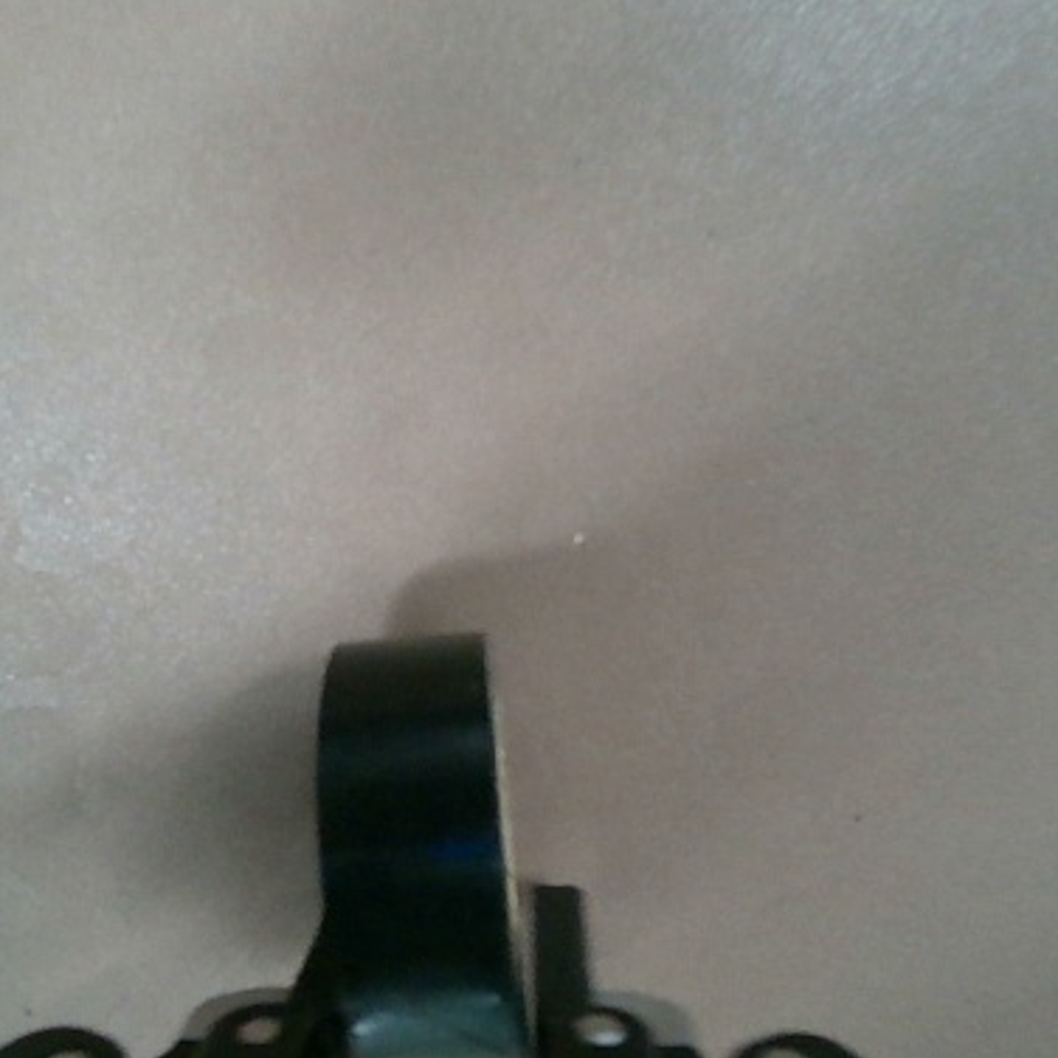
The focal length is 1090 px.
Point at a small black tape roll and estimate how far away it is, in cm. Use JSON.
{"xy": [420, 842], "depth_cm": 12.3}
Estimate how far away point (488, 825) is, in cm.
12.4
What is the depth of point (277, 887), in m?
0.162
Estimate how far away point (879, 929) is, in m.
0.172
